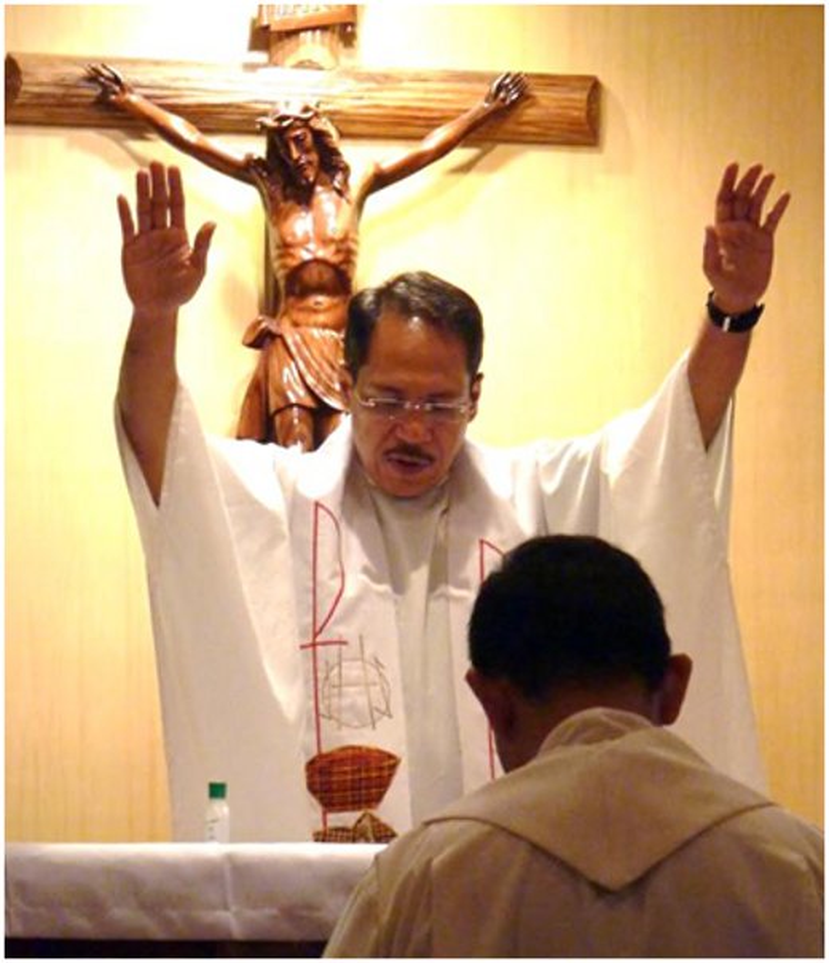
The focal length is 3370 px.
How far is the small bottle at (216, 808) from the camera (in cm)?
526.9
